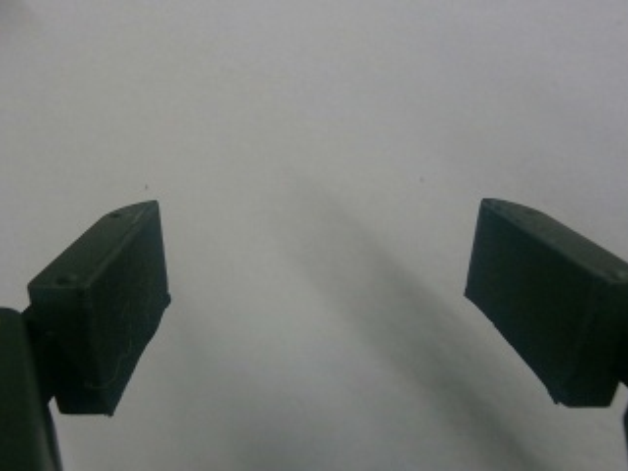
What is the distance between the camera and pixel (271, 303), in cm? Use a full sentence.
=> From where the picture was taken, pixel (271, 303) is about 14.9 centimetres away.
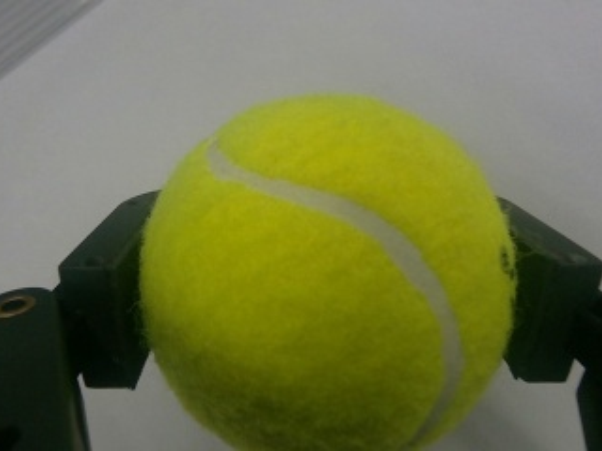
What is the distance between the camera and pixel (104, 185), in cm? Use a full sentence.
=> From where the picture was taken, pixel (104, 185) is about 17.8 centimetres away.
